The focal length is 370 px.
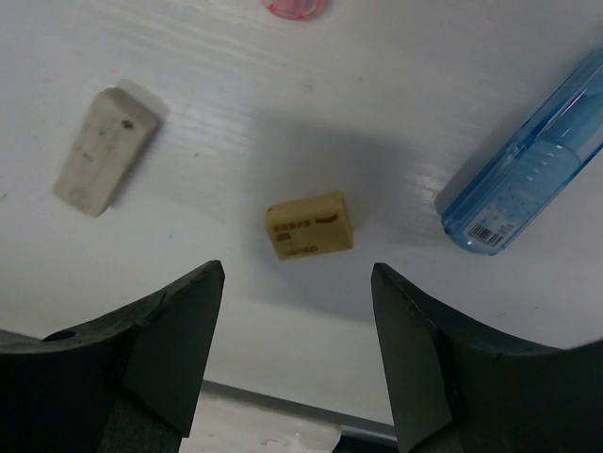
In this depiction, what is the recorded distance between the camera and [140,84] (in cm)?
13.2

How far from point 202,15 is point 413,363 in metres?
0.12

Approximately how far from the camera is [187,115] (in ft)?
0.45

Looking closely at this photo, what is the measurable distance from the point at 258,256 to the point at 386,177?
0.227 feet

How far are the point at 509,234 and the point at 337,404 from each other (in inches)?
6.33

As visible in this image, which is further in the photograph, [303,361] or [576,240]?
[303,361]

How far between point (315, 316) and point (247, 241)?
5.6 centimetres

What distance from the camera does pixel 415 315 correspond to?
9.0 cm

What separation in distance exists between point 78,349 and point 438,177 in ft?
0.41

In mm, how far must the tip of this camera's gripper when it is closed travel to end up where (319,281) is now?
32

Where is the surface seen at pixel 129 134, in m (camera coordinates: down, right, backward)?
(-0.032, -0.066, -0.134)

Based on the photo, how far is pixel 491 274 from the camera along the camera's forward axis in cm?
16.5

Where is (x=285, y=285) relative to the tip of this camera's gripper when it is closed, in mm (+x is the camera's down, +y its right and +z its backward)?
(11, -6, -32)

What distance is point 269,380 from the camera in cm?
23.0

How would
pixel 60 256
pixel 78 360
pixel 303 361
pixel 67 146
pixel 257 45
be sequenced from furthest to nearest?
pixel 303 361 > pixel 60 256 > pixel 67 146 > pixel 257 45 > pixel 78 360

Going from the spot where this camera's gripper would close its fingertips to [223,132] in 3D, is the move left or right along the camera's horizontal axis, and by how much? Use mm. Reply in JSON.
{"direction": "left", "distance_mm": 27}

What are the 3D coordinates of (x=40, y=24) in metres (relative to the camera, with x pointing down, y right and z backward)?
(-0.068, -0.091, -0.124)

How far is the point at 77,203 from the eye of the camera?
0.502 ft

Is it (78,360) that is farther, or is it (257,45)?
(257,45)

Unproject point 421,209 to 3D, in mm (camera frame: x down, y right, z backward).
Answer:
(-6, 45, -150)

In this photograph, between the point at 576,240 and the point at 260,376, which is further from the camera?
the point at 260,376

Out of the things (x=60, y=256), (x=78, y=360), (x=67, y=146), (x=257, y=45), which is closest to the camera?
(x=78, y=360)

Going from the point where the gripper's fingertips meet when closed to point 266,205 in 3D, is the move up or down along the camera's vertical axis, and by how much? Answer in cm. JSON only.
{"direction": "up", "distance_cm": 2.7}

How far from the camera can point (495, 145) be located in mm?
132

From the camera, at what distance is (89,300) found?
0.20 meters

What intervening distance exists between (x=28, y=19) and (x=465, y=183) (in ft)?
0.54

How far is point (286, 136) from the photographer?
13.8 centimetres
